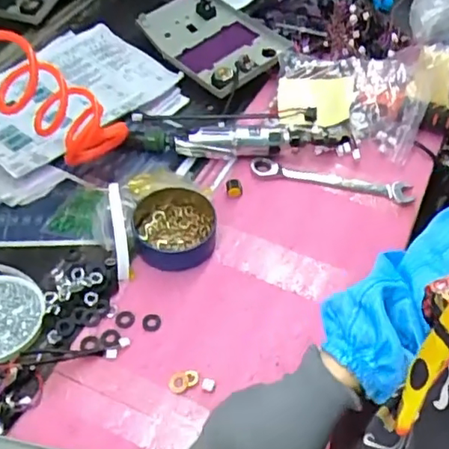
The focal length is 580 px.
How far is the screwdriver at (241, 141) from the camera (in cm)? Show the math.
Edge pixels: (129, 141), (354, 142)
Actual span across the line of sight ≈ 30.4 cm
Span in pixels = √((354 - 129)² + (142 - 141)²) = 225 px
Depth = focal length × actual span / span in pixels = 580 × 30.4 / 225 = 78.4 cm
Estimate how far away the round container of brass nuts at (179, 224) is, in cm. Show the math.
Edge pixels: (133, 228), (216, 228)
Actual span across the line of sight ≈ 9.7 cm
Span in pixels = 216 - 133 = 83 px
Depth = focal length × actual span / span in pixels = 580 × 9.7 / 83 = 67.8 cm
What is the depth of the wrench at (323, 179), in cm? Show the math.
Edge pixels: (250, 164), (413, 195)
Actual span across the line of sight ≈ 21.7 cm
Span in pixels = √((413 - 250)² + (195 - 164)²) = 166 px
Depth = focal length × actual span / span in pixels = 580 × 21.7 / 166 = 75.8 cm
